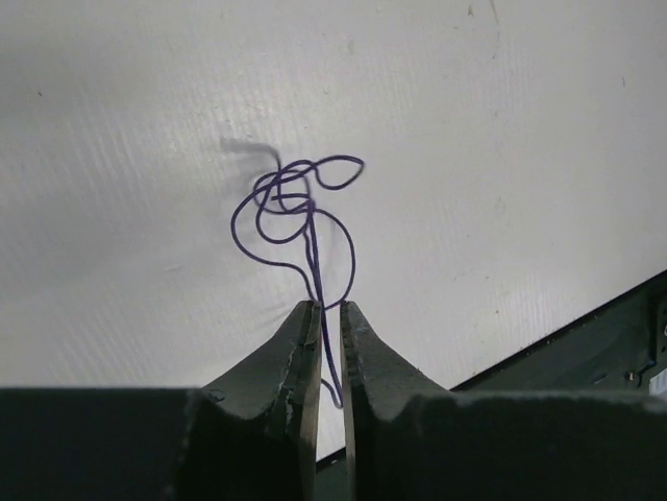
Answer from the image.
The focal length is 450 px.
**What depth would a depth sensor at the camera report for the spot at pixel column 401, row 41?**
0.235 m

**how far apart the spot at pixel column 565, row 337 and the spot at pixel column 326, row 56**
0.275 m

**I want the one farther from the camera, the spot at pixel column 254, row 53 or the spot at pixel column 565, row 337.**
the spot at pixel column 565, row 337

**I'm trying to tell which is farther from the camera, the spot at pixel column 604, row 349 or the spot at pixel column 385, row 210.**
the spot at pixel column 604, row 349

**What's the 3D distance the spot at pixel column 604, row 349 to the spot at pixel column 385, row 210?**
0.252 m

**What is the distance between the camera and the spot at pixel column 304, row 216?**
0.237 m

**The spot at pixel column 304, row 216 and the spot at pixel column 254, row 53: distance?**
0.081 m

